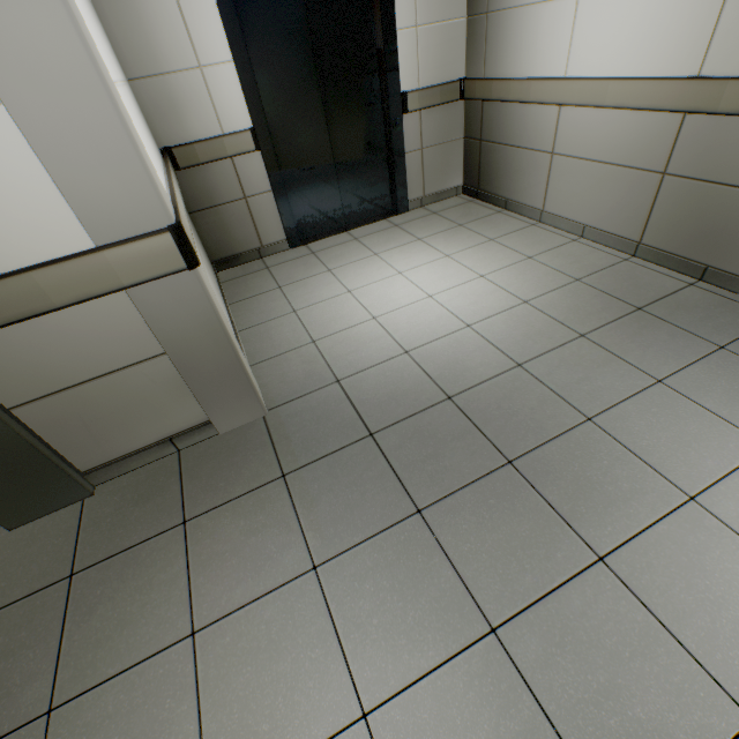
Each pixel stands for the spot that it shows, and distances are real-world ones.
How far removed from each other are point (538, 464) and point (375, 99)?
3807mm

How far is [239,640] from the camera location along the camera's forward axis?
1.38 meters

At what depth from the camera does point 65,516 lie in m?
1.89

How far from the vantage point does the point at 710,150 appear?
229cm

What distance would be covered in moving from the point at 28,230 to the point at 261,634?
170 cm

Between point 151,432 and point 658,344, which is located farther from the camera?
point 658,344

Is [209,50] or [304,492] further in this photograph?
[209,50]

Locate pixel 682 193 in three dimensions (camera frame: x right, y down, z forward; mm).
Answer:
(2129, -1196, 2510)

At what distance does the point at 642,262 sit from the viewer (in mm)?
2883

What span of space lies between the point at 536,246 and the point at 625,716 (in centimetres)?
317

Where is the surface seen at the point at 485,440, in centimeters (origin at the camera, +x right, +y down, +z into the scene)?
(59, 36, 188)

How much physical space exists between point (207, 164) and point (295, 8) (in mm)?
1456

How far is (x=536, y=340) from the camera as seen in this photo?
2387 millimetres

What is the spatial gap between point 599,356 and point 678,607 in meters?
1.33

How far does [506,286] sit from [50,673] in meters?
3.26

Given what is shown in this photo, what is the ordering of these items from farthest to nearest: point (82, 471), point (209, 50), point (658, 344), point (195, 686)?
point (209, 50), point (658, 344), point (82, 471), point (195, 686)

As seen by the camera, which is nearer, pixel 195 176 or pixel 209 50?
pixel 209 50

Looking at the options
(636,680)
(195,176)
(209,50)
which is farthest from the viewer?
(195,176)

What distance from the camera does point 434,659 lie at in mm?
1255

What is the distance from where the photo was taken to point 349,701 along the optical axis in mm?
1207

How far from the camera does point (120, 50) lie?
2725mm

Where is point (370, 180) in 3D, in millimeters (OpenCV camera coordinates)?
(6, -2122, 4152)

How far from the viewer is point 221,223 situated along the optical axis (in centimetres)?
365
